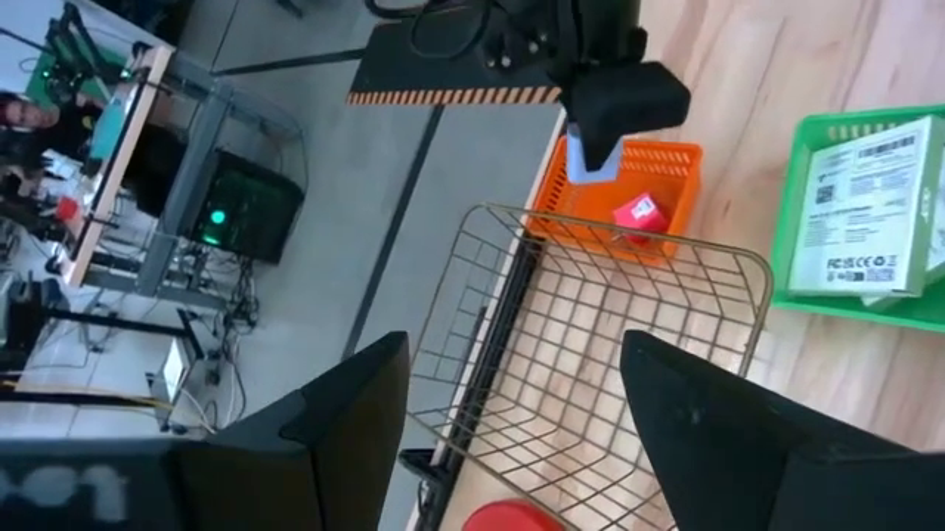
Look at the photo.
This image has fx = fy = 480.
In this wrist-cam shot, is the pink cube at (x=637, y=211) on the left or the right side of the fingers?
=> Right.
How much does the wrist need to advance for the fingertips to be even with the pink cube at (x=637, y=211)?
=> 13.9 inches.
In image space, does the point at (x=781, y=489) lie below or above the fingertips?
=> Below.
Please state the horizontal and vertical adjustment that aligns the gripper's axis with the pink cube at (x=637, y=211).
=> 5.6 inches to the right / 1.9 inches down.
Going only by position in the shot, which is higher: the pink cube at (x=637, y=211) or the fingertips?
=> The pink cube at (x=637, y=211).
